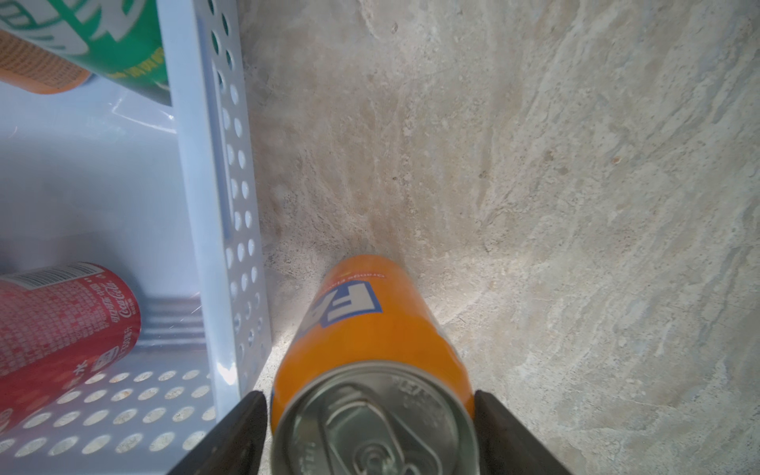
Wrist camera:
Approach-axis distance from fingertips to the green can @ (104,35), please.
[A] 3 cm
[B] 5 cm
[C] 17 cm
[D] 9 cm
B
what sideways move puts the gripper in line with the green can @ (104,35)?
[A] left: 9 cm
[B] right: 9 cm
A
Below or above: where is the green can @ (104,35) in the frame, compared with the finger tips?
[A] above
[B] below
A
